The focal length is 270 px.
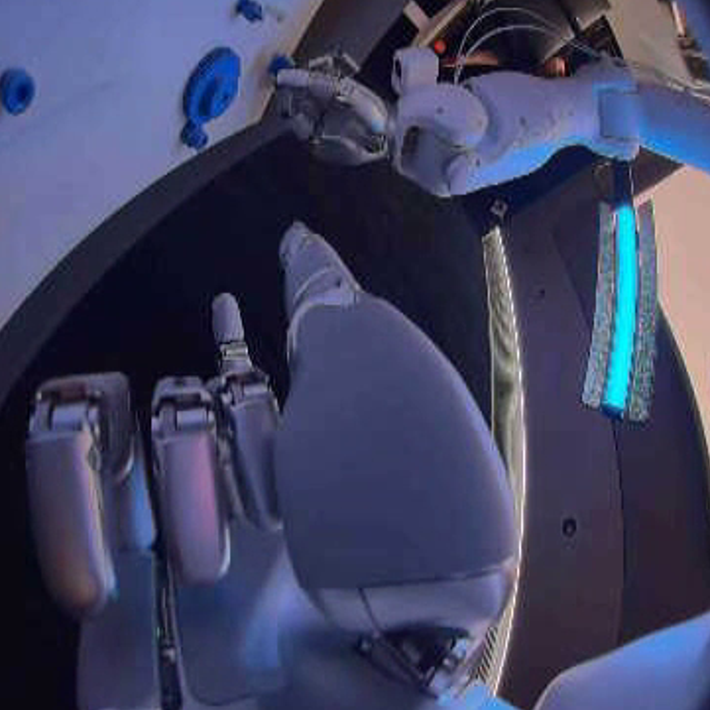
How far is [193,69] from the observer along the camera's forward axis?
129mm

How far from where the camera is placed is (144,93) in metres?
0.103

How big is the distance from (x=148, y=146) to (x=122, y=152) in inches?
1.14

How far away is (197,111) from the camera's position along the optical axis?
6.20 inches

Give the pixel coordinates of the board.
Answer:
(14, 193)

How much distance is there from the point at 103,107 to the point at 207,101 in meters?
0.096

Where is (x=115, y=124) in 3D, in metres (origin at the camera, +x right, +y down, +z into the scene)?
(-0.146, -0.122, 0.096)

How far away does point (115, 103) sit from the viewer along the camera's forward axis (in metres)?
0.086

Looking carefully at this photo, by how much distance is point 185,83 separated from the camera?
0.435 ft

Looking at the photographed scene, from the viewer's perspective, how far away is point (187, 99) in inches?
5.62

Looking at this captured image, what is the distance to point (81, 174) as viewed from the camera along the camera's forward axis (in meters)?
0.093

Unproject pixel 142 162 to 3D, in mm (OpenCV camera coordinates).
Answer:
(-169, -131, 148)

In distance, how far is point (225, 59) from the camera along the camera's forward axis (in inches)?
5.50
